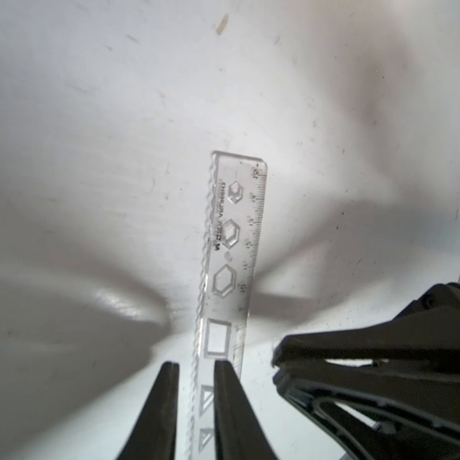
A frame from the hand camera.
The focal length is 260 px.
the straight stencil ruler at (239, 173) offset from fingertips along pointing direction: 0.04 m
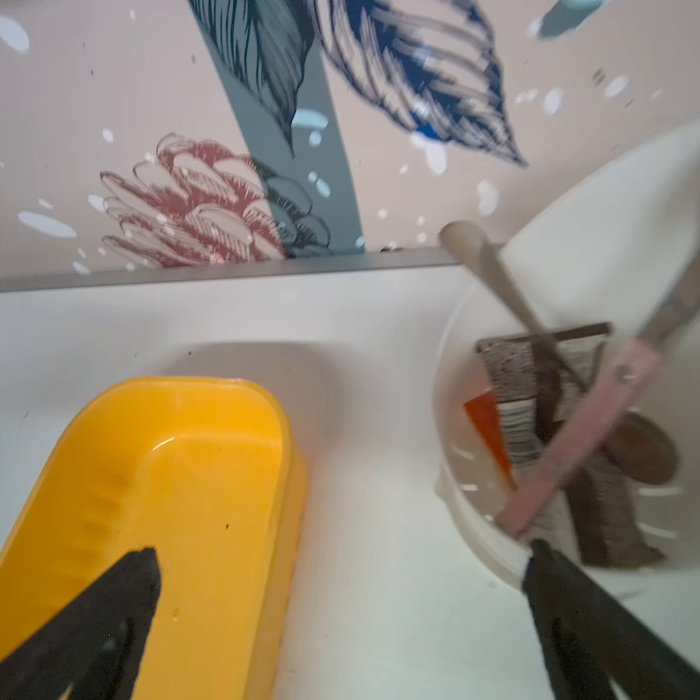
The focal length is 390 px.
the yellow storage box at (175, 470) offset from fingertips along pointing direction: 0.16 m
